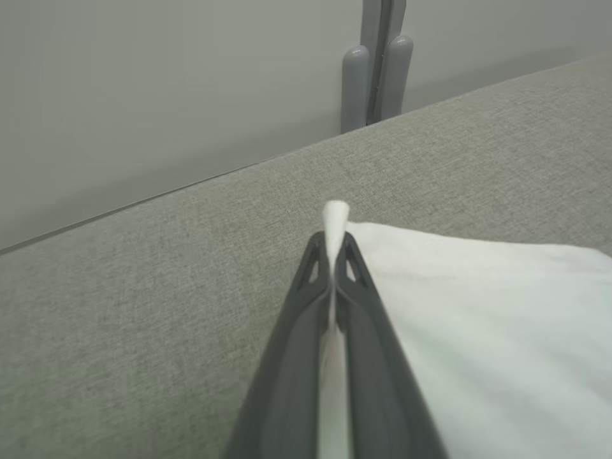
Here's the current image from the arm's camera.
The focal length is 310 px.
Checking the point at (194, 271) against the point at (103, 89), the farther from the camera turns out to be the point at (103, 89).
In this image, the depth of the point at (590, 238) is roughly 12.5 centimetres.
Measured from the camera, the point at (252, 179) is 17.4 centimetres away.
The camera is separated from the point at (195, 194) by 17.3 centimetres.
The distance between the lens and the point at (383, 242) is 13.9 centimetres.
